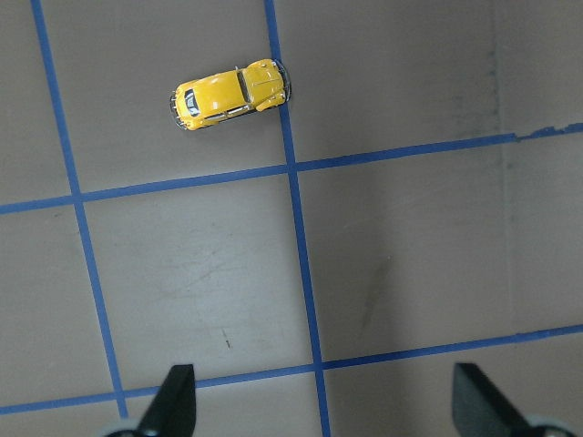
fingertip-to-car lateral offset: left 10.1 centimeters
